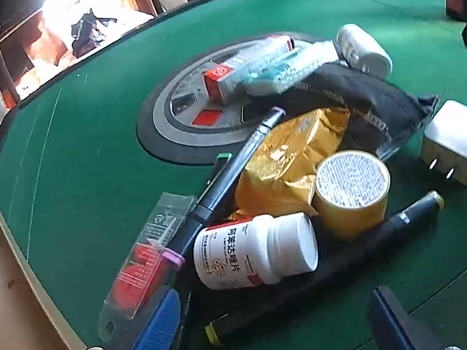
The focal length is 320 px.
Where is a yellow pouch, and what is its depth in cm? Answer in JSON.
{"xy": [301, 149], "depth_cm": 16.6}
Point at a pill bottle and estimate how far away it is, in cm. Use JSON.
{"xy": [254, 252], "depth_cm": 14.0}
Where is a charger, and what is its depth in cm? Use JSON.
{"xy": [462, 139], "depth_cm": 17.3}
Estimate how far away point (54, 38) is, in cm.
150.0
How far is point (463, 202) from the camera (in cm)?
17.1
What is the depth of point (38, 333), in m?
0.168
